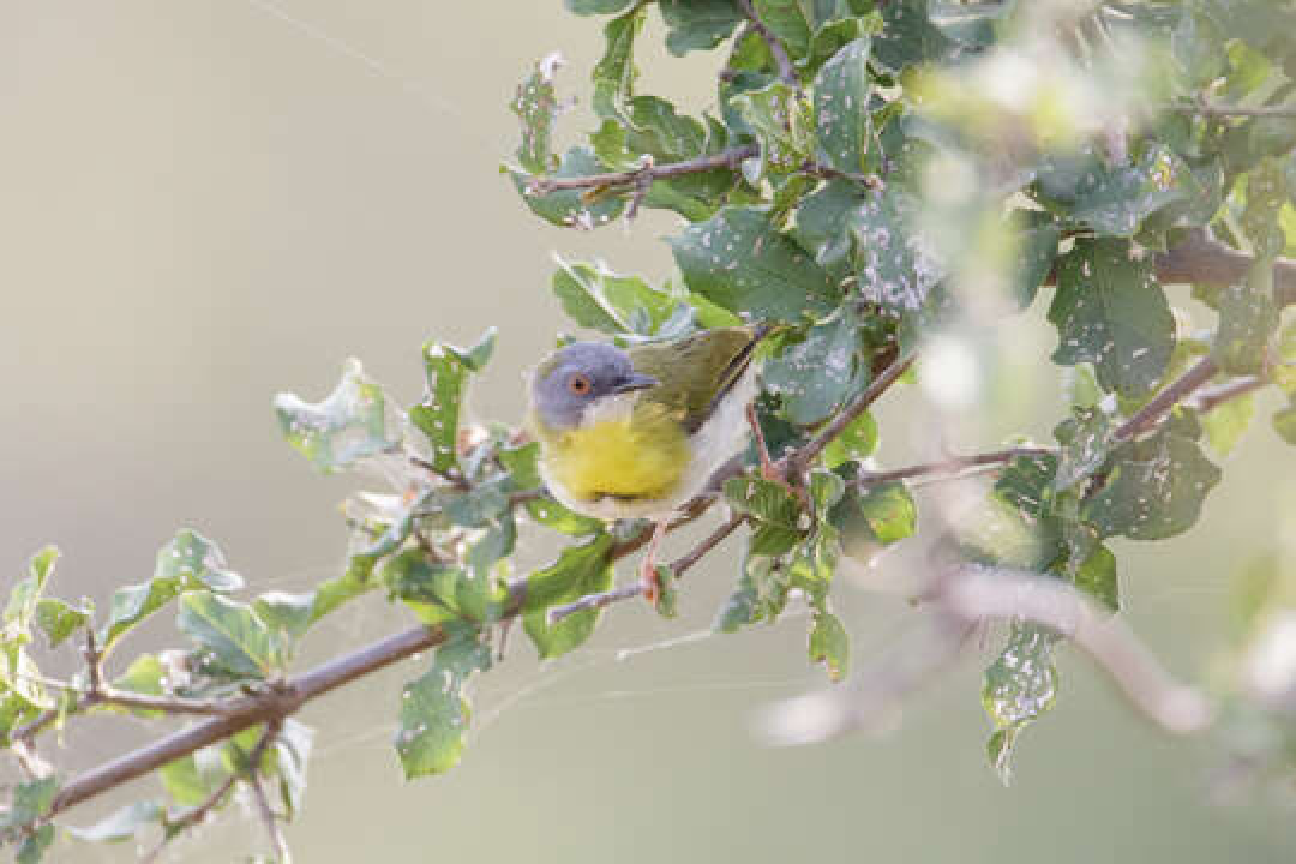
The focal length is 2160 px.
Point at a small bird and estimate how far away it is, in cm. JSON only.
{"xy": [642, 426], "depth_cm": 68.3}
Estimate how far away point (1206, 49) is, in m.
0.432
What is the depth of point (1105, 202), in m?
0.446
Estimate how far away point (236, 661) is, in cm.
62.0
